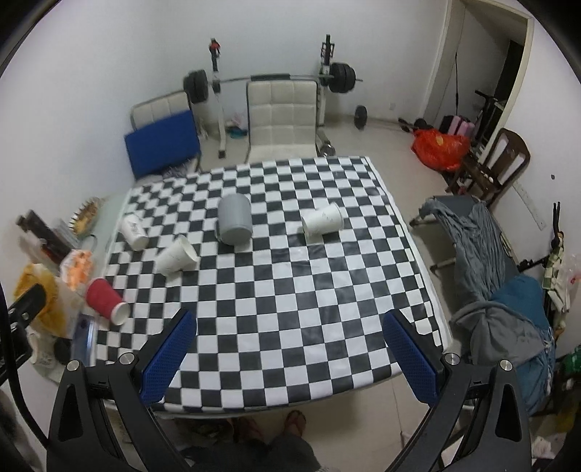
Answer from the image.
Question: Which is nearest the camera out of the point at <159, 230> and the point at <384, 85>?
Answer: the point at <159, 230>

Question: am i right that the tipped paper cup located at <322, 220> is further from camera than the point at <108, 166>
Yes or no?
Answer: no

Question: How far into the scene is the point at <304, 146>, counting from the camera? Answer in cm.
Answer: 130.4cm

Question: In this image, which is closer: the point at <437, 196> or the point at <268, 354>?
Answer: the point at <268, 354>

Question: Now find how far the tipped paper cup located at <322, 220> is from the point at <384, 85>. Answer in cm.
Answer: 256.5cm

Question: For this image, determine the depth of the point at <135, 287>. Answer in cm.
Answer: 47.9cm

